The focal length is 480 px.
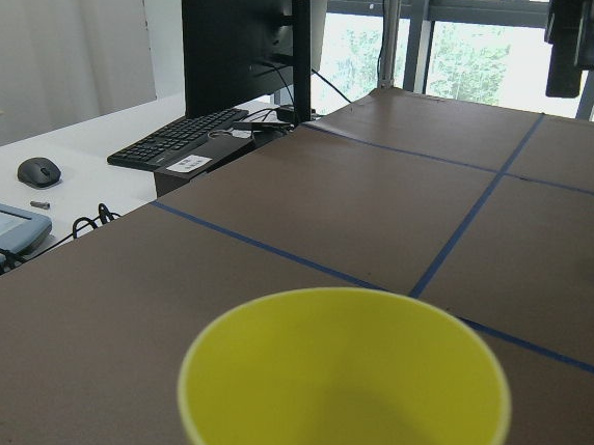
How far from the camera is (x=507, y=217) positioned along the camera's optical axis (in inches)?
26.35

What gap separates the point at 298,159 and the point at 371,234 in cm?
27.1

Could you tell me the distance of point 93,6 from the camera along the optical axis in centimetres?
205.5

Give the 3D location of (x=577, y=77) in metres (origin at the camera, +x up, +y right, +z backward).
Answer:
(0.101, 0.195, -0.334)

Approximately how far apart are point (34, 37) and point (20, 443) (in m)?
2.275

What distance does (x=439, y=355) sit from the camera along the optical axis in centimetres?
14.6

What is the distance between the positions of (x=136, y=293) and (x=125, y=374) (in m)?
0.116

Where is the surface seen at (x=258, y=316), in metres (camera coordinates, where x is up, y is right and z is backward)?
(-0.031, -0.013, -0.157)

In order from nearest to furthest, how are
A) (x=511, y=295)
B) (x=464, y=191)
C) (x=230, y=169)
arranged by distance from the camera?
(x=511, y=295) < (x=464, y=191) < (x=230, y=169)

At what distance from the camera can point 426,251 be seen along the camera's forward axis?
59.2cm

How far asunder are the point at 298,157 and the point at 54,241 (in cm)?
42.8

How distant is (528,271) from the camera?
1.833 feet

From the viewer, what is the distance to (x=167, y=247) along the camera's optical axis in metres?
0.598

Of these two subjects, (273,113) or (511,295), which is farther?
(273,113)

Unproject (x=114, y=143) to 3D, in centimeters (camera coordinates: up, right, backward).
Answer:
(18.9, -43.7, -115.8)

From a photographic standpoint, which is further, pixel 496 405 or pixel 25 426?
pixel 25 426

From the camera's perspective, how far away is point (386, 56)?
46.71 inches

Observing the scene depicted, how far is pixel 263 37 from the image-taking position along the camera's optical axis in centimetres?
98.9

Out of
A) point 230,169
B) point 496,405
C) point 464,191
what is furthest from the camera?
point 230,169

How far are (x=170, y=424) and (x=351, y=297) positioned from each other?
27.9 cm

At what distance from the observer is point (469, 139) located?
94.0 centimetres

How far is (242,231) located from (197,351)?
0.496 meters
